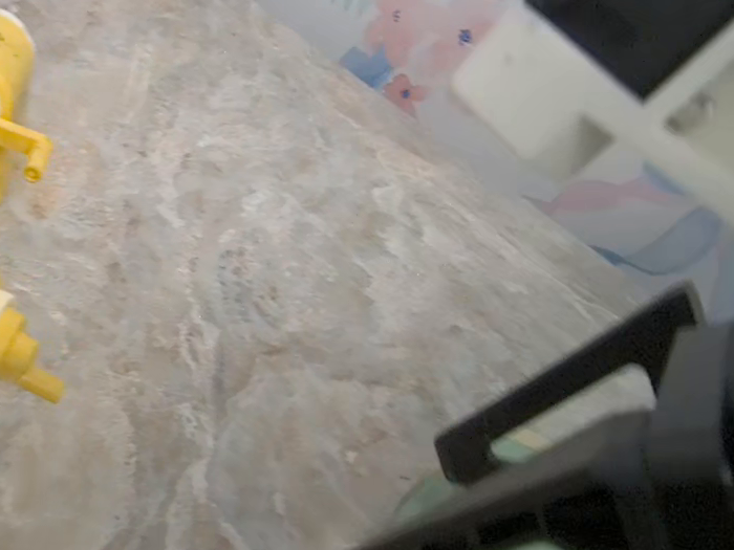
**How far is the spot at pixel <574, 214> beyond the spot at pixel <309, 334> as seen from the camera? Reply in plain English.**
Something like 28 centimetres.

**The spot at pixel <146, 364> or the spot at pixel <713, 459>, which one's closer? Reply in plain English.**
It's the spot at pixel <713, 459>.

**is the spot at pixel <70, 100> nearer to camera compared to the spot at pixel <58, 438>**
no

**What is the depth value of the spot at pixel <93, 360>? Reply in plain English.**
34 centimetres, roughly.

